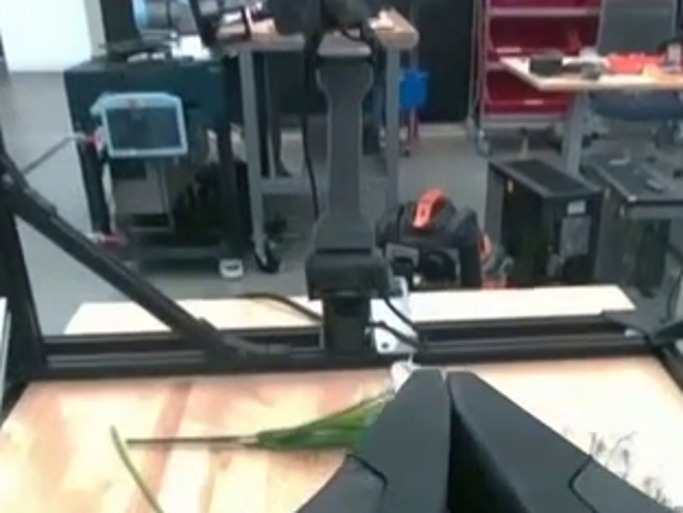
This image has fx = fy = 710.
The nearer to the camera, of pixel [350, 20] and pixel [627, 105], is pixel [350, 20].
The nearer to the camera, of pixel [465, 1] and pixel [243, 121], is pixel [243, 121].
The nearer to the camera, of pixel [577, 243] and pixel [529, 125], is pixel [577, 243].
